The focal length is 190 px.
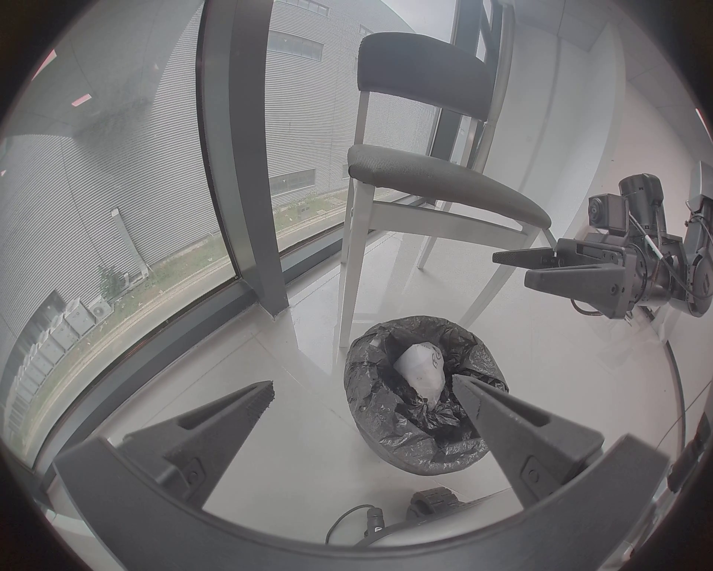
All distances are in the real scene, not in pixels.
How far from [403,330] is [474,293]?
2.060 feet

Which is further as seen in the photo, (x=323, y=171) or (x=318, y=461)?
(x=323, y=171)

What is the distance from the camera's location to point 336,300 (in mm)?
633

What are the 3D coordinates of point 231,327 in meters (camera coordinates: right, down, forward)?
(-0.378, 0.126, 0.513)

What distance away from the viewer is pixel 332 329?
0.559 m

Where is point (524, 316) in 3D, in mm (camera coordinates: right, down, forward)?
(776, 140, 702)

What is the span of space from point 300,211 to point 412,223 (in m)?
0.496

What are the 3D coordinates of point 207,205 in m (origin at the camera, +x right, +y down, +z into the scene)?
(-0.374, -0.203, 0.386)

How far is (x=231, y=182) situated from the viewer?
0.974ft

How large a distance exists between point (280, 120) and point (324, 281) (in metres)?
0.530

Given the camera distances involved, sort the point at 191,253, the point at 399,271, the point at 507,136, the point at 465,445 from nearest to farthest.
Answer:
the point at 465,445, the point at 191,253, the point at 399,271, the point at 507,136

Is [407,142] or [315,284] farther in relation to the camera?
[407,142]

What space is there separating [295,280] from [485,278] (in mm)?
880

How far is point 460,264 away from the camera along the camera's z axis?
883 millimetres

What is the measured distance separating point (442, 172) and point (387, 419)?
32.6 cm

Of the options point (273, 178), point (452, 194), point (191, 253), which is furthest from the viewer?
point (273, 178)

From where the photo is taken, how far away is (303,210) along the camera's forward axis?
0.657 meters

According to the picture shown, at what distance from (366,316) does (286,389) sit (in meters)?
0.309

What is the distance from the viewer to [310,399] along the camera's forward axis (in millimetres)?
416

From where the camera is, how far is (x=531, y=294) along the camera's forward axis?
2.712 ft

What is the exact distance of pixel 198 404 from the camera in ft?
1.123

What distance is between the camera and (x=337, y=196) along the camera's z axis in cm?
75.5

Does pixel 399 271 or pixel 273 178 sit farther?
pixel 399 271
